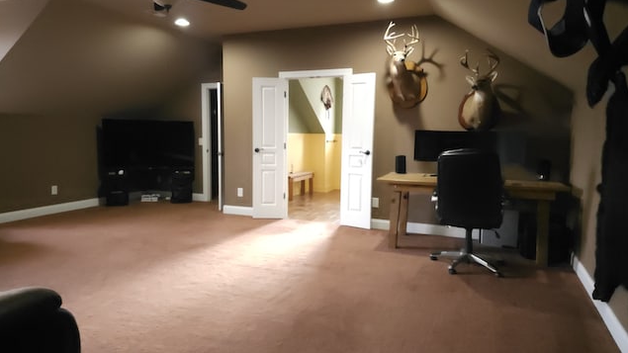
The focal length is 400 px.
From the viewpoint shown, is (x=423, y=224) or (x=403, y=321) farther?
(x=423, y=224)

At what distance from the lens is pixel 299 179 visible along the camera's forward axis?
744 cm

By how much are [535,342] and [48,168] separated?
6.24 meters

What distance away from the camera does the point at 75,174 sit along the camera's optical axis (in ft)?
20.0

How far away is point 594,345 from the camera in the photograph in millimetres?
2220

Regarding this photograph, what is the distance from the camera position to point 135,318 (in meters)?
2.48

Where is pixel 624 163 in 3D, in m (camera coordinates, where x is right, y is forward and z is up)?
(1.40, 1.79, 0.06)

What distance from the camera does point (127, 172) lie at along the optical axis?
662 cm

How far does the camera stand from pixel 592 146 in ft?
10.4

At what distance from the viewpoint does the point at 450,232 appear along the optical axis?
15.5 feet

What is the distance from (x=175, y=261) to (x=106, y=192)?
3.60 meters

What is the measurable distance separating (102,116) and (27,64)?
1.94 meters

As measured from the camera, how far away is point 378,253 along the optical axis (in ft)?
12.9

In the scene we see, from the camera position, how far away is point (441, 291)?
298 cm

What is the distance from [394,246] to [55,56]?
4.55 metres

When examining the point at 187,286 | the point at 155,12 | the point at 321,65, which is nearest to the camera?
the point at 187,286

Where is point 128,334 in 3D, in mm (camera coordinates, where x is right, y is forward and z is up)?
(-1073, 2286, -914)

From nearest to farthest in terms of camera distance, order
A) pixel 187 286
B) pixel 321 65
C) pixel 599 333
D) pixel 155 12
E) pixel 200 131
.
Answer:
1. pixel 599 333
2. pixel 187 286
3. pixel 155 12
4. pixel 321 65
5. pixel 200 131

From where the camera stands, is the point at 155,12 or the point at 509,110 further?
the point at 509,110

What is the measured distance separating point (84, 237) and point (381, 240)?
10.9 ft

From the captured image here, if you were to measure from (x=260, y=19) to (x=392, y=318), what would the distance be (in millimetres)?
3835

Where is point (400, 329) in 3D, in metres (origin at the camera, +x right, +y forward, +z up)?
(0.52, 2.37, -0.92)

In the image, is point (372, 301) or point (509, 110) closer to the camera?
point (372, 301)
